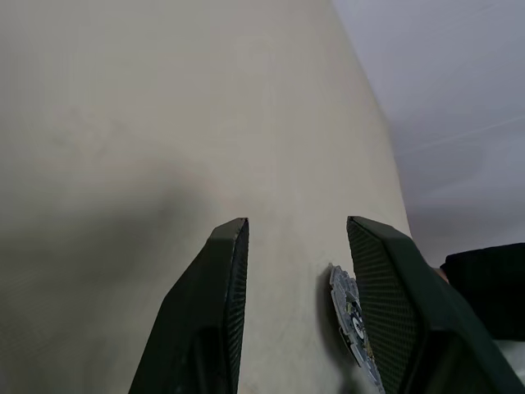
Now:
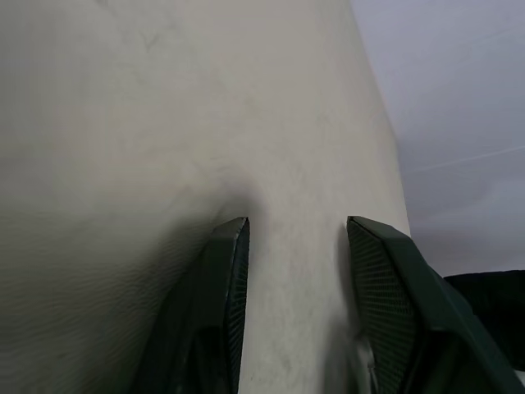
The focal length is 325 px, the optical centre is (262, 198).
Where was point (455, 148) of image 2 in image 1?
[443, 115]
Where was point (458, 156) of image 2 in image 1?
[448, 123]
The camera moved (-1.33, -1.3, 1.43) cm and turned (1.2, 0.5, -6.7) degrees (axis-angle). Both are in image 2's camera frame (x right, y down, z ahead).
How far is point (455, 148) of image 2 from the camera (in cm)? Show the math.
In image 1: (443, 115)
Lens distortion: small
Without the rotation = (443, 115) rotated by (-1.2, -0.5, 6.7) degrees = (446, 144)
Parallax in x = 446 - 455 = -9 px, too small to triangulate
Estimated depth: about 83.1 cm
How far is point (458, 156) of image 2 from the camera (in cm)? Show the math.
In image 1: (448, 123)
Lens distortion: small
Without the rotation = (448, 123) rotated by (-1.2, -0.5, 6.7) degrees = (451, 152)
Parallax in x = 451 - 458 = -7 px, too small to triangulate
Estimated depth: about 84.0 cm
